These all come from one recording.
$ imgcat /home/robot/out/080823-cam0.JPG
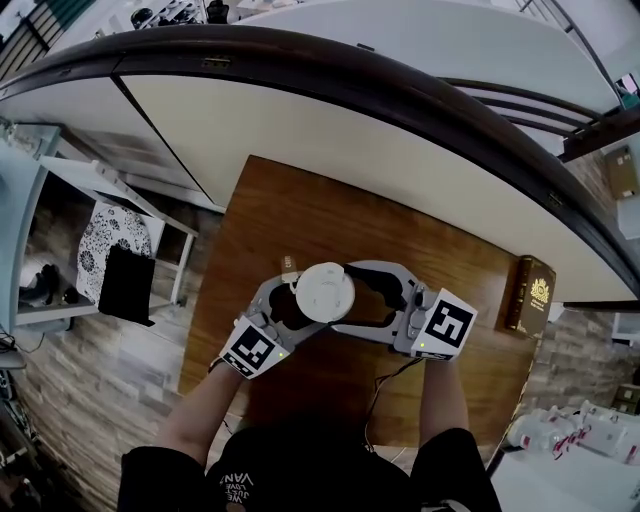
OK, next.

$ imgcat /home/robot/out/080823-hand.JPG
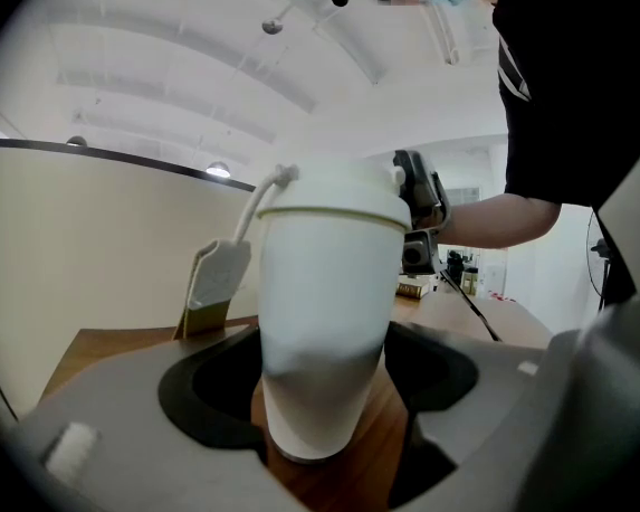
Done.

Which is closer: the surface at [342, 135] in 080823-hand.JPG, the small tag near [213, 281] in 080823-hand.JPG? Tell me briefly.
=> The small tag near [213, 281] in 080823-hand.JPG.
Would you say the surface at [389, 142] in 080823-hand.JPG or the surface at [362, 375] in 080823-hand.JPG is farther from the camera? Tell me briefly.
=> The surface at [389, 142] in 080823-hand.JPG is further away.
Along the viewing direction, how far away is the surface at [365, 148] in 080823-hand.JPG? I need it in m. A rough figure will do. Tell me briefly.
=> 2.2 m, roughly.
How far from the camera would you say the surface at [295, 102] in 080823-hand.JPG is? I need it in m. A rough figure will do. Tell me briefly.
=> It's roughly 2.7 m from the lens.
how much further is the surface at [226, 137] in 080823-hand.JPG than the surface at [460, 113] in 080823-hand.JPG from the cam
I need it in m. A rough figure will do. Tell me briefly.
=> The surface at [226, 137] in 080823-hand.JPG is farther by 2.3 m.
